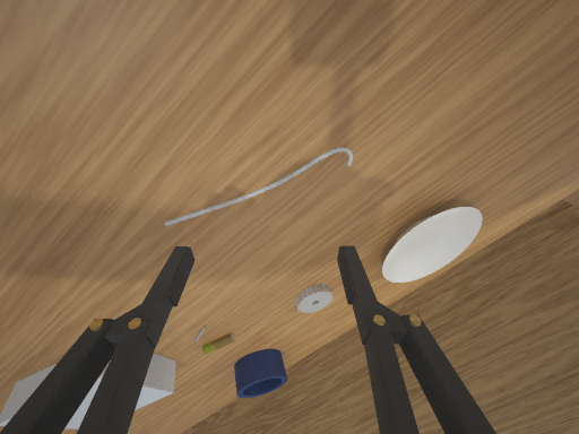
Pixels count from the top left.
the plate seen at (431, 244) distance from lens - 371 millimetres
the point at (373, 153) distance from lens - 232 millimetres
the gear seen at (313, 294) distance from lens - 349 millimetres
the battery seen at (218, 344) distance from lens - 371 millimetres
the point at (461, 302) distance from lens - 664 millimetres
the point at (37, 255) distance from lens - 203 millimetres
